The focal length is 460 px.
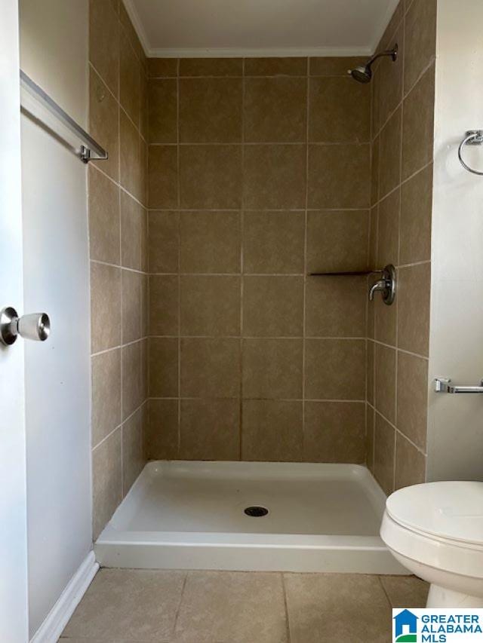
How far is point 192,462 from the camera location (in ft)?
8.22

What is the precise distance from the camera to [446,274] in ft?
5.07

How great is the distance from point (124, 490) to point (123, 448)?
19 cm

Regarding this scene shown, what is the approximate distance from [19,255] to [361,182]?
2.05m

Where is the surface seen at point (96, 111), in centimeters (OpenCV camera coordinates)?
(-52, -75, 166)

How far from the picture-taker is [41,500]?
1259 mm

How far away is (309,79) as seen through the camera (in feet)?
7.89

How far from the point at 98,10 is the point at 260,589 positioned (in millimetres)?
2121

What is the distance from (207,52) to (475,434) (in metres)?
2.19

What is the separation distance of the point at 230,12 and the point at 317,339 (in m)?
1.60

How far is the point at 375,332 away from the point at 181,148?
1.39 metres

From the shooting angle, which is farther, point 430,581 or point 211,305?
point 211,305

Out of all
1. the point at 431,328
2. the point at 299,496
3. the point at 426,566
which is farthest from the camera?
the point at 299,496

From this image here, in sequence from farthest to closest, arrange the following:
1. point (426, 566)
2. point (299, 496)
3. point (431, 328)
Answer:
1. point (299, 496)
2. point (431, 328)
3. point (426, 566)

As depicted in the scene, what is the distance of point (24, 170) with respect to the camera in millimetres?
1167

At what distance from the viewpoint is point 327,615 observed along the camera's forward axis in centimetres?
144

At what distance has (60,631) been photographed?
135cm

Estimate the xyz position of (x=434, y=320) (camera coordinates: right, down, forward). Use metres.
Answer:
(0.65, 0.00, 1.55)

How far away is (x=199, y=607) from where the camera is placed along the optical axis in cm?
147

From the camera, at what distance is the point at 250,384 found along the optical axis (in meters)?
2.49

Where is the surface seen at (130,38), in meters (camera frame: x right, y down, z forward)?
(-0.50, -1.29, 2.10)

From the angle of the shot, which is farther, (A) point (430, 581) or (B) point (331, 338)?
(B) point (331, 338)

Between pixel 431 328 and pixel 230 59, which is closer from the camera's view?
pixel 431 328
